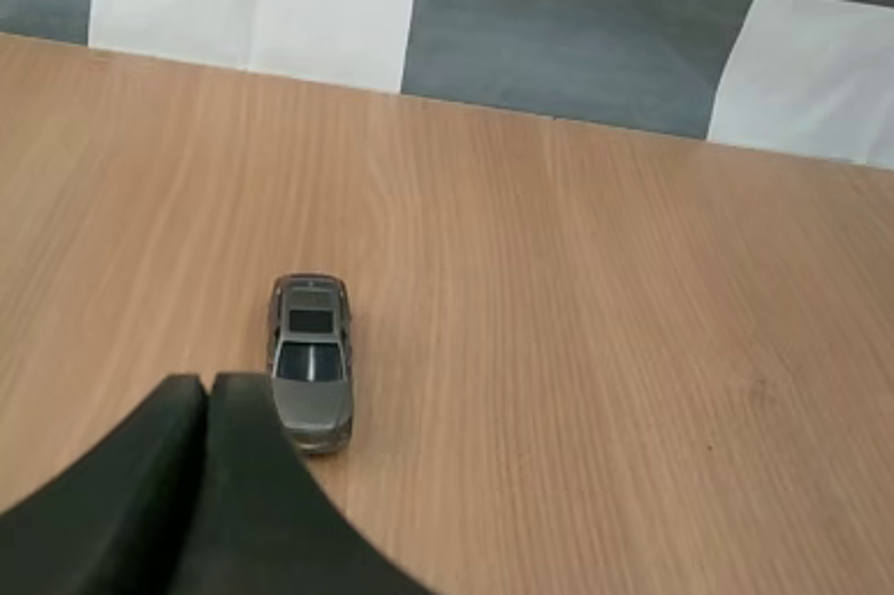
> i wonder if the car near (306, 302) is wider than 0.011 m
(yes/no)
Yes
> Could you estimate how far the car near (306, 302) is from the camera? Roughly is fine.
29 cm
